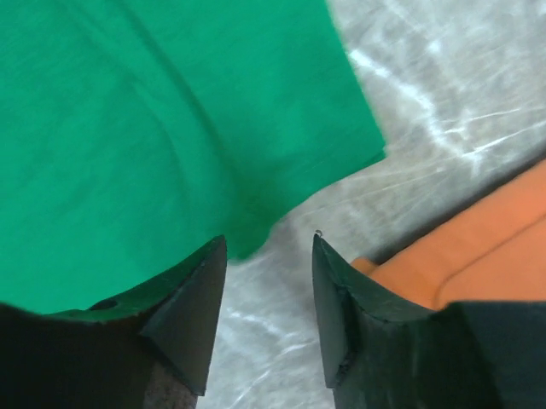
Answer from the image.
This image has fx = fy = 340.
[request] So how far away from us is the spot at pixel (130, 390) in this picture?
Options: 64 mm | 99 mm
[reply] 64 mm
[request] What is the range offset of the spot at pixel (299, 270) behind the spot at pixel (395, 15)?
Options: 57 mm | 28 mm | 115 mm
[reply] 57 mm
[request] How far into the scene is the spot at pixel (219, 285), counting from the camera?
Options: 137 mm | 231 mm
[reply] 137 mm
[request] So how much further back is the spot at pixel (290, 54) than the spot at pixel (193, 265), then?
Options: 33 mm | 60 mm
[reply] 60 mm
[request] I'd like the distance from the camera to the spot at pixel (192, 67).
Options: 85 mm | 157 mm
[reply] 157 mm
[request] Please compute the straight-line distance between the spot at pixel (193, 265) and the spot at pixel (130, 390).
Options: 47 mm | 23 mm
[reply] 47 mm
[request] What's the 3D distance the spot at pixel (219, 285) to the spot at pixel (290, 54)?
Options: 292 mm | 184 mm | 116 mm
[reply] 116 mm
